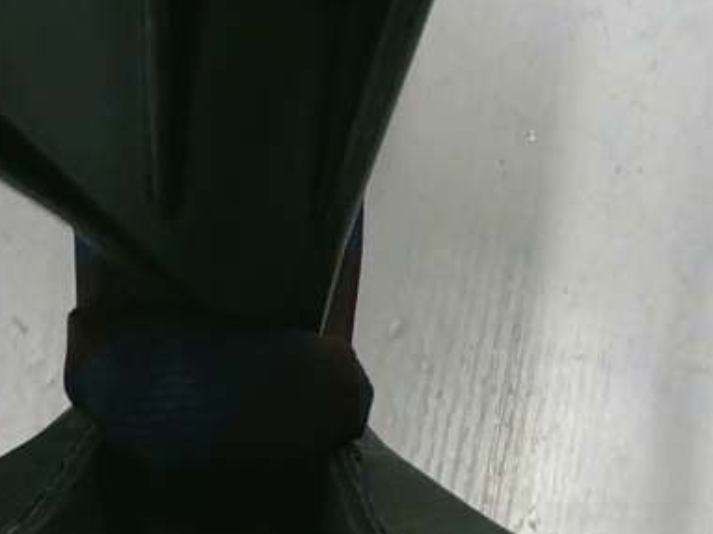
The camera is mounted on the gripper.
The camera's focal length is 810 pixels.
Q: Depth estimate for the spot at <512, 15>, please.
A: Around 16.4 centimetres.
Q: What's the additional depth of the spot at <453, 129> compared with the spot at <105, 79>?
A: Around 7.6 centimetres.
Q: Does the spot at <438, 205> fall at a range of less than 40 centimetres from the camera? Answer yes or no.
A: Yes.
Q: How far is the spot at <516, 246> from where the picture was taken?
A: Around 16.2 centimetres.
